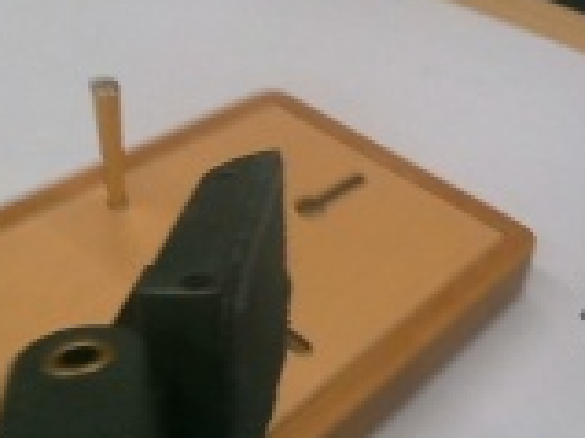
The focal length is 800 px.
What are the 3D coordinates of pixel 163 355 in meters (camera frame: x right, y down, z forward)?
(-0.011, 0.012, 0.073)

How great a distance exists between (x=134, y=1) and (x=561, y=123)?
0.220m

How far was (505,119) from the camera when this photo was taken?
1.112 ft

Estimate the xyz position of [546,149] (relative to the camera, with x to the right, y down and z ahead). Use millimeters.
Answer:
(105, -29, 322)

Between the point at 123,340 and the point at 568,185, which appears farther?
the point at 568,185

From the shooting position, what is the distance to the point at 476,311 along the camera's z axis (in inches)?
8.87

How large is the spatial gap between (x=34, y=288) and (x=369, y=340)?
3.47 inches

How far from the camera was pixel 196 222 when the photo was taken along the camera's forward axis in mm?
85

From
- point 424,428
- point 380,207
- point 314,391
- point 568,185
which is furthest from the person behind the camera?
point 568,185

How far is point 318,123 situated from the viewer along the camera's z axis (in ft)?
0.937

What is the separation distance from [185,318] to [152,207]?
0.177 m

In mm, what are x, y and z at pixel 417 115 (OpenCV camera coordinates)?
(54, -44, 337)

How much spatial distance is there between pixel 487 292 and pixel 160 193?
0.338 ft

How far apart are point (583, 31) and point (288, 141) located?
253 mm

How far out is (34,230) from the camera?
236 millimetres

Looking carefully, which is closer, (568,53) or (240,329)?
(240,329)

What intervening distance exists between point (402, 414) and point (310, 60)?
19.8cm

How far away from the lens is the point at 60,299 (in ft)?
0.705

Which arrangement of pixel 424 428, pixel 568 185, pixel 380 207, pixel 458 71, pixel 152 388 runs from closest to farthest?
1. pixel 152 388
2. pixel 424 428
3. pixel 380 207
4. pixel 568 185
5. pixel 458 71

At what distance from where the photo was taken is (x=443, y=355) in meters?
0.220

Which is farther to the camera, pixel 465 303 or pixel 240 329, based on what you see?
pixel 465 303

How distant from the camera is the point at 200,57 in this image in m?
0.366

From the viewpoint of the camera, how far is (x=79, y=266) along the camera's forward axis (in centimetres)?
22.5
